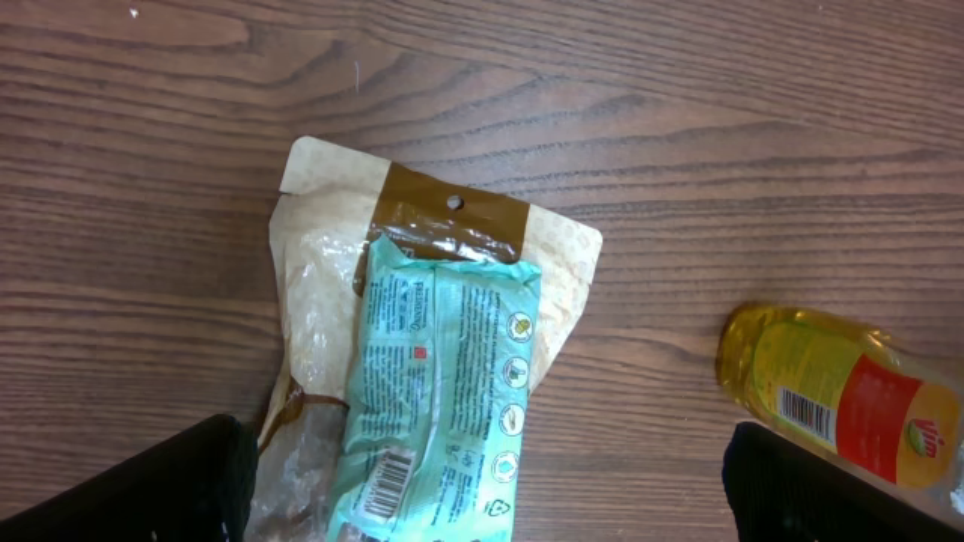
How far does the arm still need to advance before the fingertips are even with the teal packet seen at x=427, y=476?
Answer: 0.071 m
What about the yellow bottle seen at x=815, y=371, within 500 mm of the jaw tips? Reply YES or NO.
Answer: YES
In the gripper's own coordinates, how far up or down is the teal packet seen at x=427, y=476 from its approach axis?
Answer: Down: 0.090 m
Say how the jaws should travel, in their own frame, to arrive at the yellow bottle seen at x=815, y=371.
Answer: Right: 0.153 m, then down: 0.066 m, then forward: 0.109 m
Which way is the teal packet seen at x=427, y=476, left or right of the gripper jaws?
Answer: Left
